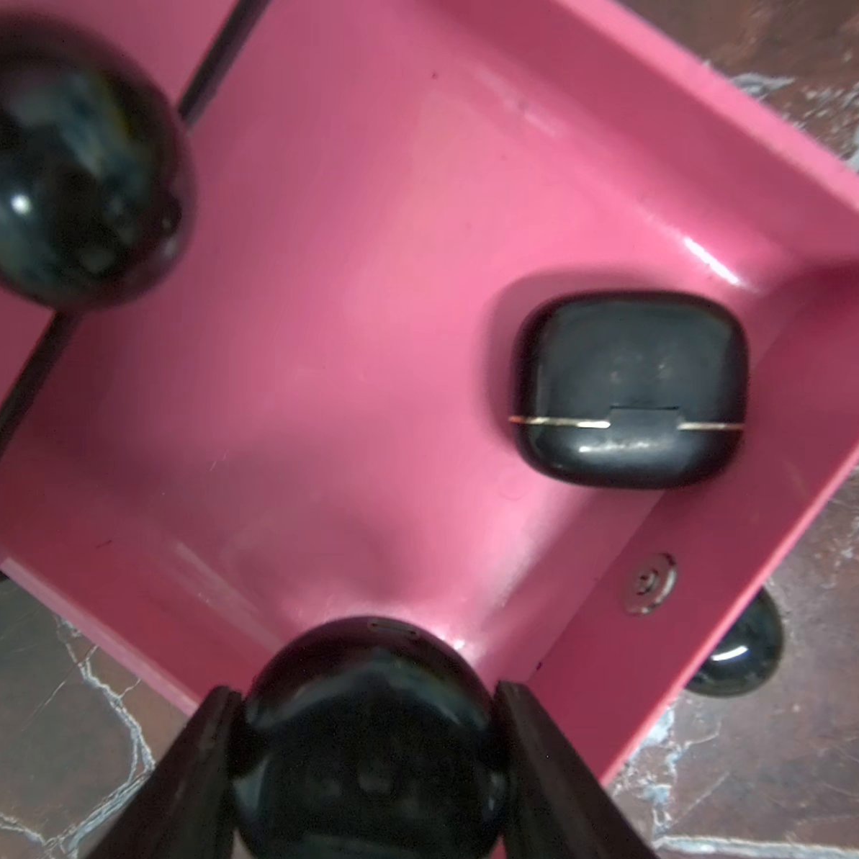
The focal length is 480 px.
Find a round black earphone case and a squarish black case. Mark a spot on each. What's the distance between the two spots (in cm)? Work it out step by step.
Round black earphone case: at (369, 748), depth ≈ 7.0 cm
Squarish black case: at (631, 390), depth ≈ 10.8 cm
Difference across the image ≈ 7.8 cm
Depth difference = 10.8 - 7.0 = 3.8 cm
Straight-line distance = √(difference across the image² + depth difference²) = √(7.8² + 3.8²) = 8.7 cm
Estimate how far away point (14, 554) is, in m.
0.119
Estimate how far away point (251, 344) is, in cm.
14.1
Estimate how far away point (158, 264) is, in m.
0.061
